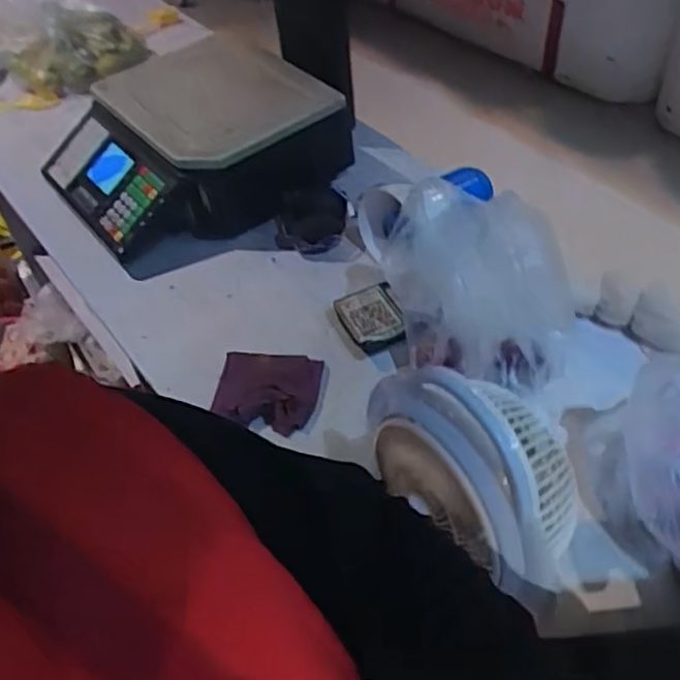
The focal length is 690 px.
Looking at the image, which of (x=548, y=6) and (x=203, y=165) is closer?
(x=203, y=165)

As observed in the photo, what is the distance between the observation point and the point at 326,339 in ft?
3.233

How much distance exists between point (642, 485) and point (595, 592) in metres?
0.122

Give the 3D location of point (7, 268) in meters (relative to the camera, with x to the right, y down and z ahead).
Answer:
(-0.940, -0.203, 1.960)

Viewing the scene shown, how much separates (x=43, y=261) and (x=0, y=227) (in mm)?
268

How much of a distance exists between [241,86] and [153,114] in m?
0.149

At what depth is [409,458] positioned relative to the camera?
64.8 cm

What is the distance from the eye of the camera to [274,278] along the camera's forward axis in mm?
1078

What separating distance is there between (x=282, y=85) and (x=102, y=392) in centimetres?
96.6

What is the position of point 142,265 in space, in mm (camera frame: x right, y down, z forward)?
(-310, -117, 1085)

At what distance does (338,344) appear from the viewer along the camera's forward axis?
0.976 meters

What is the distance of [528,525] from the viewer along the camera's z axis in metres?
0.579

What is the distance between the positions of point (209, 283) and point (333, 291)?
0.643 feet

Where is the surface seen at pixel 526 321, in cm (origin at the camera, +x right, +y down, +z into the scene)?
(23.5, -2.3, 87.3)

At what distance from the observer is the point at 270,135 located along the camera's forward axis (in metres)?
1.058

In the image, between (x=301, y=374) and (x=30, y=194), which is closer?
(x=301, y=374)

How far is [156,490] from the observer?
259mm

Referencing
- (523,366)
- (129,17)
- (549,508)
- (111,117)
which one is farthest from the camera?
(129,17)

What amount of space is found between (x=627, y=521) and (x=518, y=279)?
0.297 m

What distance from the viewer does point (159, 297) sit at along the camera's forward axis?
3.607ft

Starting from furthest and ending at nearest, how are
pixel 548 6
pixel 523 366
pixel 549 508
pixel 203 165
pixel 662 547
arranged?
pixel 548 6 → pixel 203 165 → pixel 523 366 → pixel 662 547 → pixel 549 508

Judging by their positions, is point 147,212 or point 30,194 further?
point 30,194

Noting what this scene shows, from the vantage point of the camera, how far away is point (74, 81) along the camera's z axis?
58.28 inches
